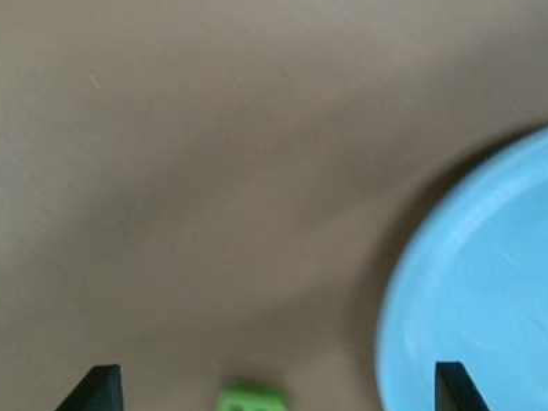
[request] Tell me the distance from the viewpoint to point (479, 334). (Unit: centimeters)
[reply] The camera sees point (479, 334) at a depth of 24.1 cm.
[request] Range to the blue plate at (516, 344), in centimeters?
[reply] The blue plate at (516, 344) lies at roughly 24.2 cm from the camera.
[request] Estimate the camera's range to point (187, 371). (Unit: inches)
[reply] The z-distance from the camera to point (187, 371) is 10.1 in.
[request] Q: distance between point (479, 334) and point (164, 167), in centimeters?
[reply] A string stretched from point (479, 334) to point (164, 167) would measure 15.9 cm.
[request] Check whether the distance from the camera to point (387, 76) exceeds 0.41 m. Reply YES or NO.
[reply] NO
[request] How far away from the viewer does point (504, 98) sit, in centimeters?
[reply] From where the picture was taken, point (504, 98) is about 21.1 cm away.
